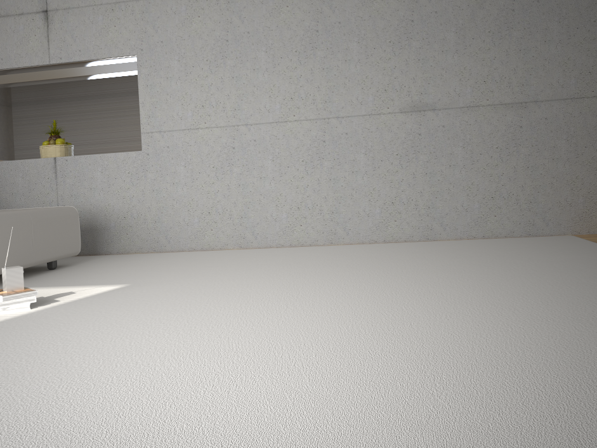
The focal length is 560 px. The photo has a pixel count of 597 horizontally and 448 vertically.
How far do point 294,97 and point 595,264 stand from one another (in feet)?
9.58

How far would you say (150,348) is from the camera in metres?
2.22

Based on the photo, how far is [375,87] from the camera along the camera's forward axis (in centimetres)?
508

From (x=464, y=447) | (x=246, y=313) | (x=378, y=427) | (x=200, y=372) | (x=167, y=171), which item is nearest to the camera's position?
(x=464, y=447)

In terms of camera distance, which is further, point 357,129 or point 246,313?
point 357,129

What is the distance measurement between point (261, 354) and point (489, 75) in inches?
151

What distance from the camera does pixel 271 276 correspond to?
3.73 m

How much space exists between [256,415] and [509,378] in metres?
0.74

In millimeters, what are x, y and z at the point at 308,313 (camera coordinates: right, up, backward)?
(44, -410, -2644)

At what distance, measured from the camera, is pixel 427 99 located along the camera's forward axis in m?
5.02

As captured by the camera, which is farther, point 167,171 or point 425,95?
point 167,171

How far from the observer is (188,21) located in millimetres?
5307

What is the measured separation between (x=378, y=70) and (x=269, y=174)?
4.59 ft

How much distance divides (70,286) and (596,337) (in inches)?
124

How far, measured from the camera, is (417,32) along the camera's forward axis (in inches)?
196

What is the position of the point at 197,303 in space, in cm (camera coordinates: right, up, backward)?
(-53, -42, -301)

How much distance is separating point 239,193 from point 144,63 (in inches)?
63.1

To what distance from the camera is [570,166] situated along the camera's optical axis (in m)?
4.89

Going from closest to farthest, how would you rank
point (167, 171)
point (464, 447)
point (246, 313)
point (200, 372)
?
point (464, 447)
point (200, 372)
point (246, 313)
point (167, 171)

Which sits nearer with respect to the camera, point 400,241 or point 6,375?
point 6,375

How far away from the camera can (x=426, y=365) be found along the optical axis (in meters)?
1.84

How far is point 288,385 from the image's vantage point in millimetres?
1736

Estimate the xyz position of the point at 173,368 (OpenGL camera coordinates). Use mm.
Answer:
(-426, -491, -1956)
